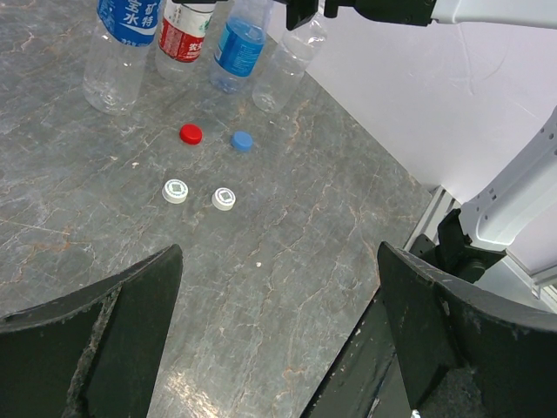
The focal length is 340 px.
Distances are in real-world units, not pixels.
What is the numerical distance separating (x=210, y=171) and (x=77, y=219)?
0.183 meters

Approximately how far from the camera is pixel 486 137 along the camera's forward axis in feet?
2.277

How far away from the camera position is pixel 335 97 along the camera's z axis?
2.685 feet

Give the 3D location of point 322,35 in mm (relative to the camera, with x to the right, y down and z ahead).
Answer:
(61, -274, 531)

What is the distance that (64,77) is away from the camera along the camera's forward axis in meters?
0.455

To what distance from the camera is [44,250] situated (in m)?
0.332

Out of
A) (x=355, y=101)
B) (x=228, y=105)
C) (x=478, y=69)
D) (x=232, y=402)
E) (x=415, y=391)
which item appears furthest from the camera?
(x=355, y=101)

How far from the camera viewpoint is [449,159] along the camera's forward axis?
2.470ft

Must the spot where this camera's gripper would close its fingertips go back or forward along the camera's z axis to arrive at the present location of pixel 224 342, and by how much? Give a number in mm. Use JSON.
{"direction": "forward", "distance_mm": 218}

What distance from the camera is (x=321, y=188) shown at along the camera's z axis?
0.584 metres

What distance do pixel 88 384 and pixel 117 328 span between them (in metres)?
0.016

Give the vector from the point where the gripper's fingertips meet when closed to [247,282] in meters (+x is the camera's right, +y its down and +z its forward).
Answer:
(-0.043, 0.070, 0.271)

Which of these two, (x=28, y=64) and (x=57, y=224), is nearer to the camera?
(x=57, y=224)

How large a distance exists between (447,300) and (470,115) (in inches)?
28.52

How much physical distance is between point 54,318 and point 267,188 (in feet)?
1.493

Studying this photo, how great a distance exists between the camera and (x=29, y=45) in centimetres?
45.5

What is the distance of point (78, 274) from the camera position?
335 millimetres

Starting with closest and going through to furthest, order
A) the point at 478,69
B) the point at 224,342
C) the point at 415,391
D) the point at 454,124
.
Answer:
the point at 415,391, the point at 224,342, the point at 478,69, the point at 454,124

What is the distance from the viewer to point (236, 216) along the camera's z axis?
466 millimetres

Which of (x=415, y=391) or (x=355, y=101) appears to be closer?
(x=415, y=391)

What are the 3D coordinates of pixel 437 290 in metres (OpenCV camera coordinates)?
(0.043, 0.022, 0.094)

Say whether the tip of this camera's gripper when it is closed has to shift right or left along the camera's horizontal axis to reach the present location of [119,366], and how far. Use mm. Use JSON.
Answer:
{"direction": "left", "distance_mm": 43}

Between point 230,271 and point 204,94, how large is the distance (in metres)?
0.317

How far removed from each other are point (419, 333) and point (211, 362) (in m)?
0.296

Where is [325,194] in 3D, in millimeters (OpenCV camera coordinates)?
(70, -26, 581)

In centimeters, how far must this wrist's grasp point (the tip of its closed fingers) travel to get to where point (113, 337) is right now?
7.5

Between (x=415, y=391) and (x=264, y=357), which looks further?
(x=264, y=357)
